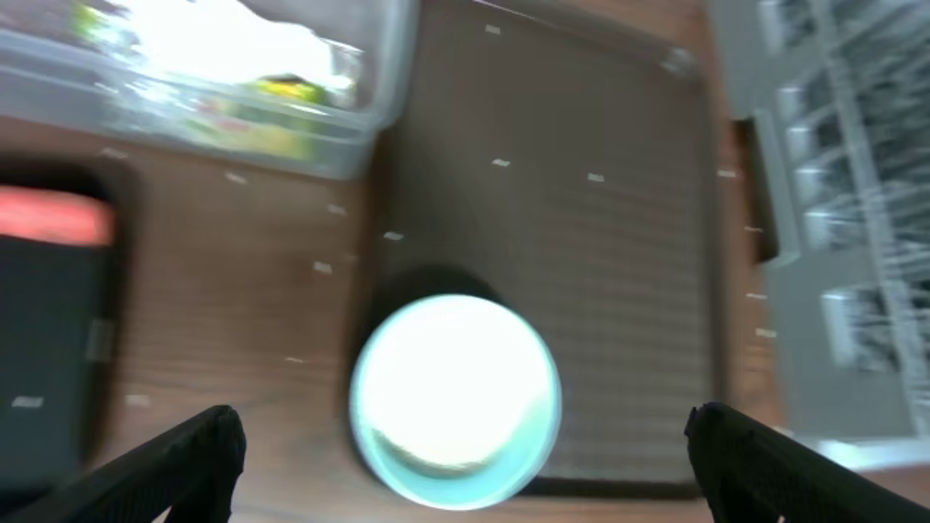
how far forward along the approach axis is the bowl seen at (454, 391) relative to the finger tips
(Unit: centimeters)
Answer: ~16.8 centimetres.
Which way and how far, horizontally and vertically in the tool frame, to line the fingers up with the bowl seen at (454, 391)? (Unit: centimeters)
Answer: Left: 0.9 centimetres / down: 13.9 centimetres.
